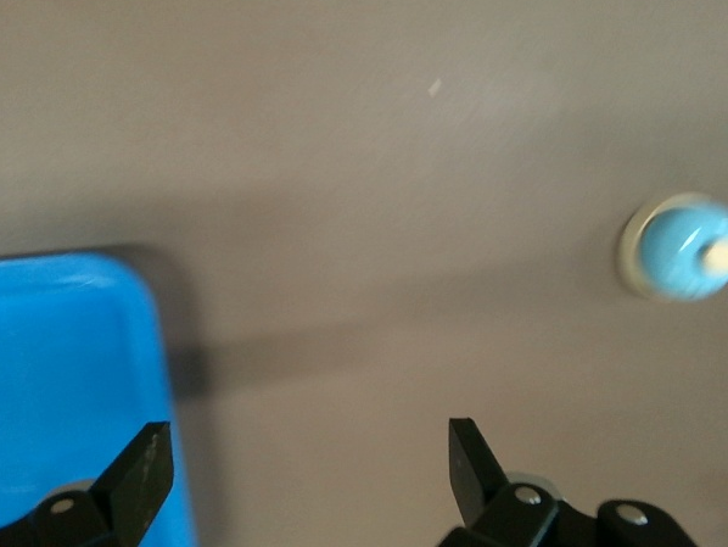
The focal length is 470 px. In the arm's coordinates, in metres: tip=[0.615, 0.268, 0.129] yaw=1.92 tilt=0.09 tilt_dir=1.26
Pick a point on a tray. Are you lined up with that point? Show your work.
Tray: pixel (57, 366)
Where the gripper would land: (307, 317)
Gap right in the picture: about -0.149 m
Gap up in the picture: about -0.022 m
Picture right, in the arm's axes = (cos(yaw), sin(yaw)) = (cos(1.92), sin(1.92)) = (-0.342, 0.940)
Picture up, in the arm's axes = (-sin(yaw), cos(yaw)) = (-0.940, -0.342)
Move = gap right * picture right + gap up * picture up = -0.149 * (-0.342, 0.940) + (-0.022) * (-0.940, -0.342) = (0.072, -0.133) m
New position = tip + move = (0.615, 0.268) + (0.072, -0.133) = (0.687, 0.135) m
Distance to move = sqrt(0.072^2 + (-0.133)^2) = 0.151 m
Lined up (within 0.02 m)? 0.151 >= 0.02, so no
